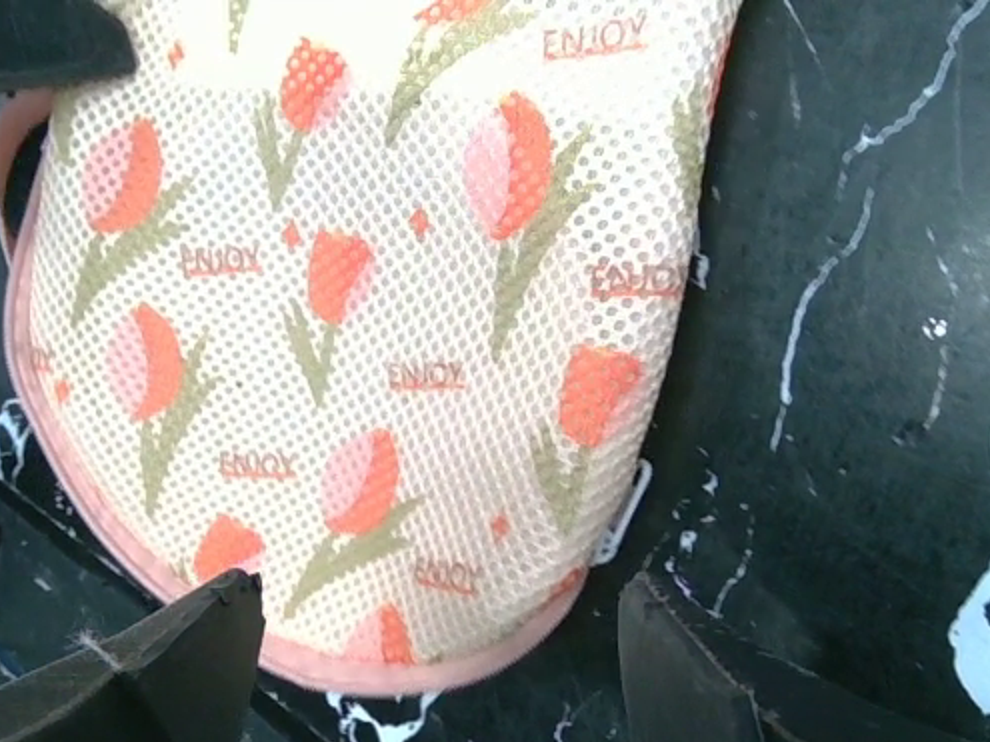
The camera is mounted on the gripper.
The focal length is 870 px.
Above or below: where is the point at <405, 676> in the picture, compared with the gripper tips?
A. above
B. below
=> B.
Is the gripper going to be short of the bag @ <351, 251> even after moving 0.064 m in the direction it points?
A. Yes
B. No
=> A.
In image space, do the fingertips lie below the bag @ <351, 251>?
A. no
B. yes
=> B.
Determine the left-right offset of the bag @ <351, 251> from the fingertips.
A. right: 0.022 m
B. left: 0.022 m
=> B.
